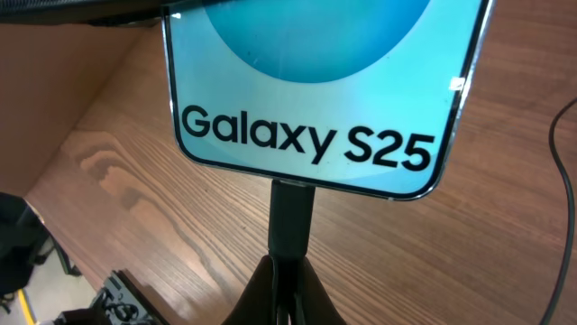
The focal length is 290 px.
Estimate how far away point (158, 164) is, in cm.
57.6
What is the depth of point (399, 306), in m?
0.346
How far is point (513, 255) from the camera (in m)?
0.325
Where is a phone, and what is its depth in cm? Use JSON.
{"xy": [321, 84], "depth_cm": 6.3}
